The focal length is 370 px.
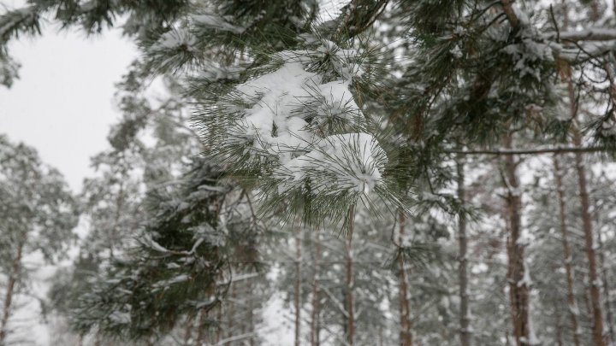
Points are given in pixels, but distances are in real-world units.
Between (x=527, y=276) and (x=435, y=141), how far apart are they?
4.06 m

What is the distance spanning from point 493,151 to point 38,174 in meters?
13.5

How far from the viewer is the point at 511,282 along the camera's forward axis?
5754mm

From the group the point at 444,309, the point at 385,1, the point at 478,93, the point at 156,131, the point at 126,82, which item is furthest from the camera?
the point at 444,309

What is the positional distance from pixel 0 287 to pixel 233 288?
713 cm

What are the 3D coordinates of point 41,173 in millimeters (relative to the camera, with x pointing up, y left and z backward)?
(0, 8720, -11961)

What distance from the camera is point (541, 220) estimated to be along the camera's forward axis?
14.6 metres

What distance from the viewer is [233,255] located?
12.2 feet

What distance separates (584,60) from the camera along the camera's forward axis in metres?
2.59

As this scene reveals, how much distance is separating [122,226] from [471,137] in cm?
1153

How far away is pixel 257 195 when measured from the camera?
131cm

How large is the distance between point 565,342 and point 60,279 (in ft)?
74.1

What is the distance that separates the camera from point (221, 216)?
355cm

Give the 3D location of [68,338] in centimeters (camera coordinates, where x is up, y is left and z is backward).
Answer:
(-1369, 1979, -3014)

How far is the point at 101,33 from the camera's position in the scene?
11.7 feet

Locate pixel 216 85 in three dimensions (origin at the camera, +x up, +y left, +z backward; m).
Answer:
(0.51, 0.54, -2.14)

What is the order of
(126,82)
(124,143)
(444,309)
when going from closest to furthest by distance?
(126,82), (124,143), (444,309)

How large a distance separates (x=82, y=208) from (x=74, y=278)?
2.45 metres

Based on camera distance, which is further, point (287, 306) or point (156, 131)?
point (287, 306)

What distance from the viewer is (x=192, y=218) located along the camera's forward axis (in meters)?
3.45

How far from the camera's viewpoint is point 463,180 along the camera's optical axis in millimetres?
3262

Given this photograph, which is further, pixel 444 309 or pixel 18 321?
pixel 444 309

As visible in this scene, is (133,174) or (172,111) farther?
(133,174)
